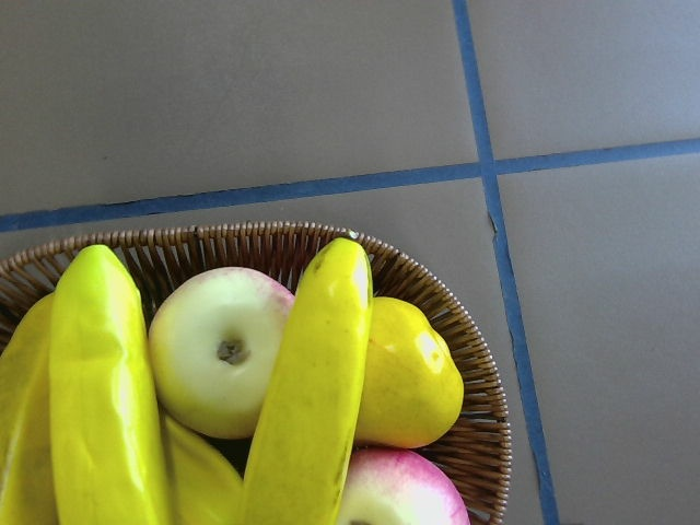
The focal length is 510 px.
Checking the cream apple @ (219, 349) against pixel (94, 451), the one with less depth is pixel (94, 451).
Of pixel (623, 410) and the yellow fruit @ (409, 371), the camera is closer to the yellow fruit @ (409, 371).
In camera coordinates, pixel (334, 63) has a depth of 12.9 inches.
